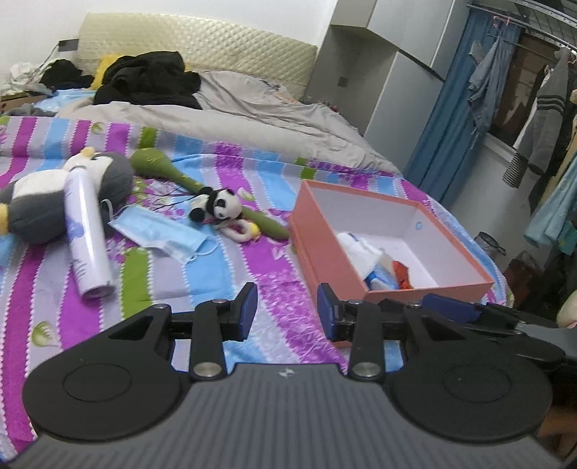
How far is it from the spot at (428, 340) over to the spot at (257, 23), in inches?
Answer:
Straight line: 86.2 inches.
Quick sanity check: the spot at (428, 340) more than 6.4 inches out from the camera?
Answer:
no
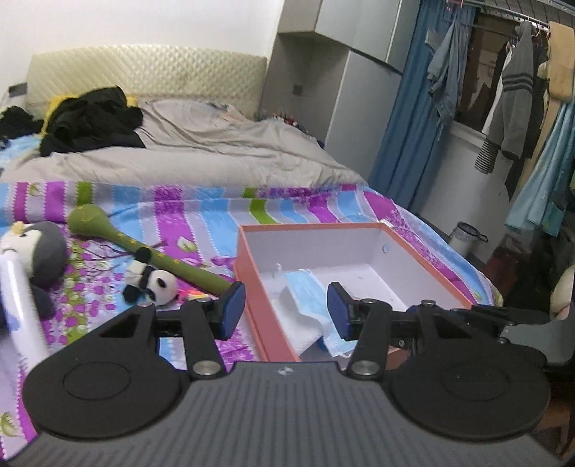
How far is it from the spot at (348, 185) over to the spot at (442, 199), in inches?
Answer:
Straight line: 64.4 inches.
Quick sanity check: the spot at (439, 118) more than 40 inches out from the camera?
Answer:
yes
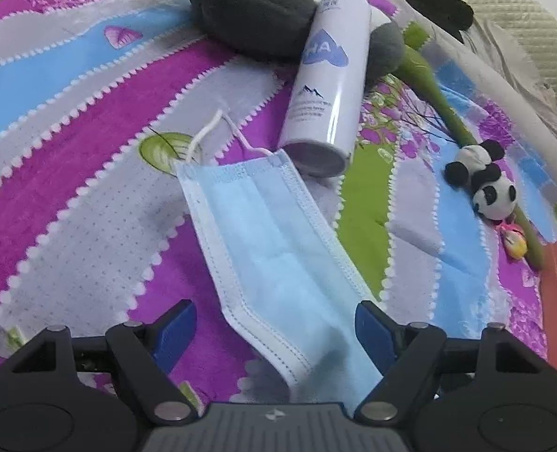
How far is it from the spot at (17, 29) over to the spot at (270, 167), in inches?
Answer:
Straight line: 10.5 inches.
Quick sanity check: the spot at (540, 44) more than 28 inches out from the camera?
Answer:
yes
